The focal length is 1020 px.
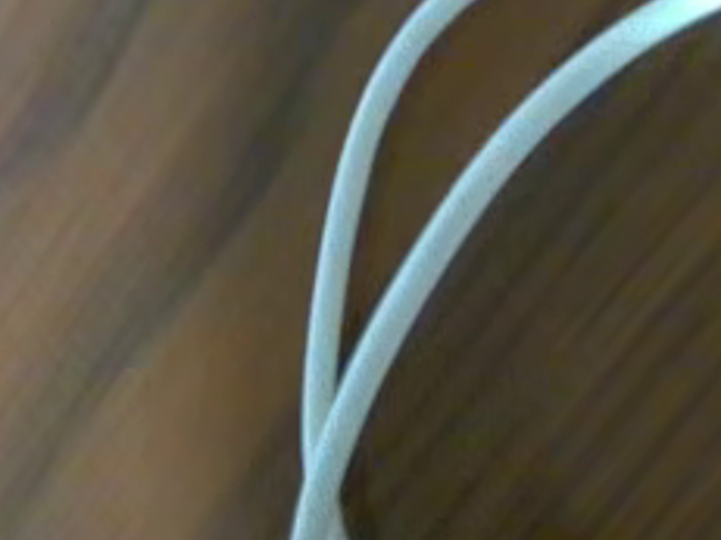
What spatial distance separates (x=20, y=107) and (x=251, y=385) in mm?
38

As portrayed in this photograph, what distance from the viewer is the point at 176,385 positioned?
0.359 ft

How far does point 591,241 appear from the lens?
0.093 metres

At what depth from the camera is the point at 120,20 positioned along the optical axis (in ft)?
0.359

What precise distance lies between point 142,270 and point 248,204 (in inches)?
0.53

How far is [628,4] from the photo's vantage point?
91mm

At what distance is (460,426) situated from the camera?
98 mm

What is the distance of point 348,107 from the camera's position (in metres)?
0.101

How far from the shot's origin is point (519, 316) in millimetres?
95

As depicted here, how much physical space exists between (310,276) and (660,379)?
36 mm

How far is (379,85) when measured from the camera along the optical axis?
3.89 inches

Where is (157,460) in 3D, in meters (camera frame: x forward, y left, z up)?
(0.110, 0.021, -0.020)

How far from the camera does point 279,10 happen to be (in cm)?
10.3

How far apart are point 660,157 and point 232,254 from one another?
0.144 feet

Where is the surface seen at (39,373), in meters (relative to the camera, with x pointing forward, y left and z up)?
(0.115, 0.034, -0.011)

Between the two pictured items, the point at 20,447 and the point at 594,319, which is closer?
the point at 594,319

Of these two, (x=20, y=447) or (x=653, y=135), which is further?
(x=20, y=447)

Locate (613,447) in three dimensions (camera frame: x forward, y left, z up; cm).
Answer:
(9.2, -2.4, -1.7)
